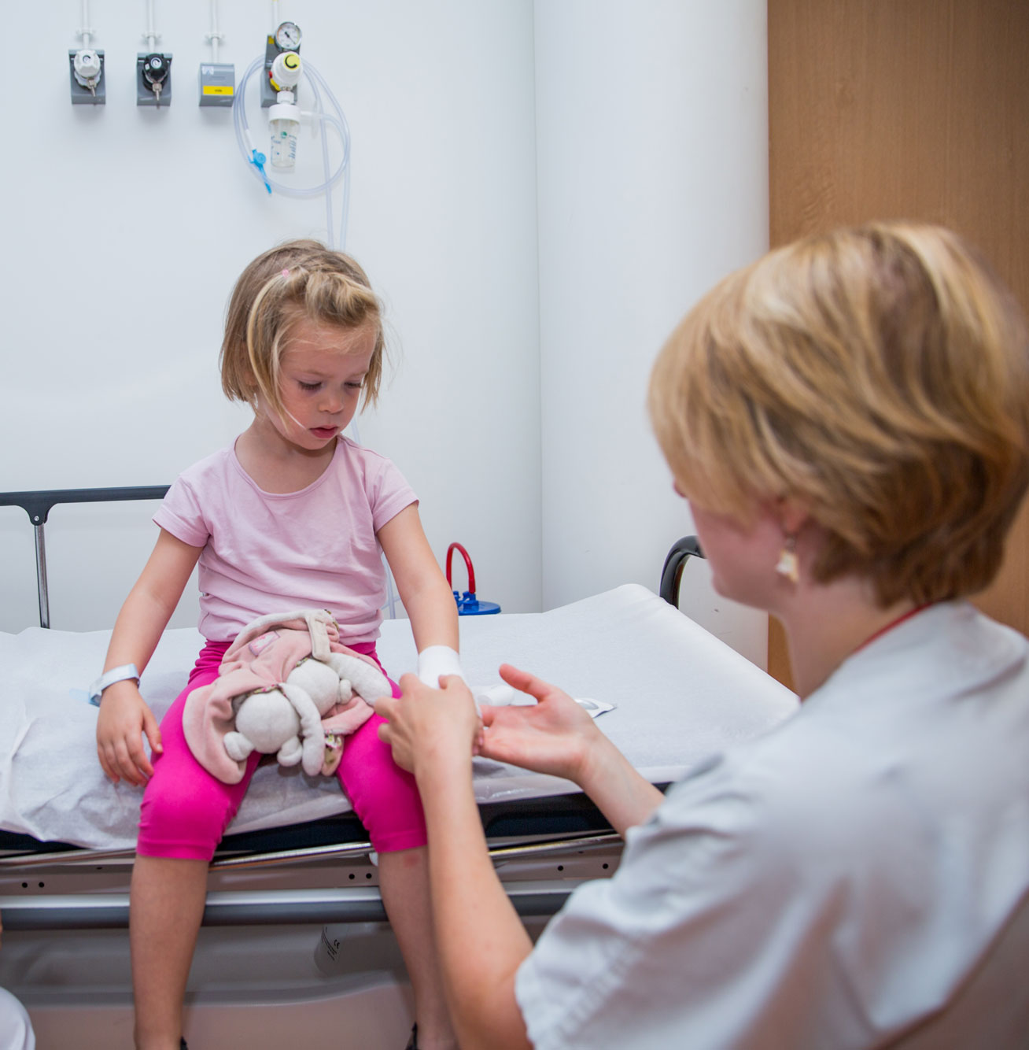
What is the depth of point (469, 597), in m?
2.348
